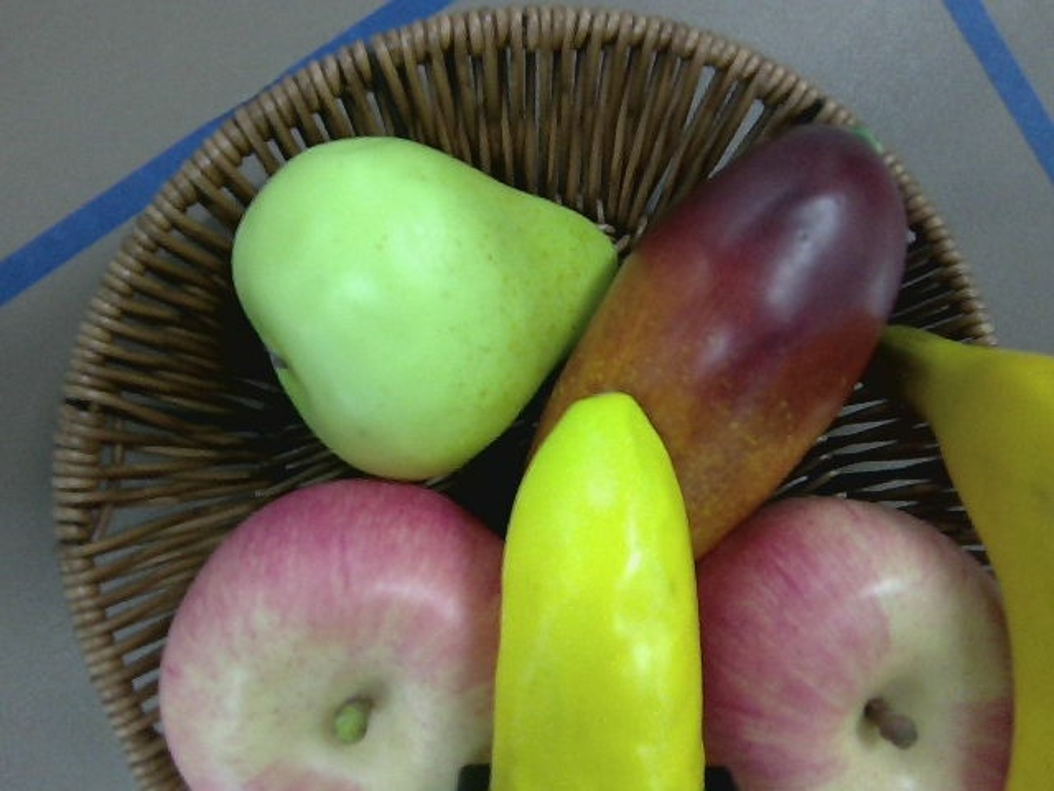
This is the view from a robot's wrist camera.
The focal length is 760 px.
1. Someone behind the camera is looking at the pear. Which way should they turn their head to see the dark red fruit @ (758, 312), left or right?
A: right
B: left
A
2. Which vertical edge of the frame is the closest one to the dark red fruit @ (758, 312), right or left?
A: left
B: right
B
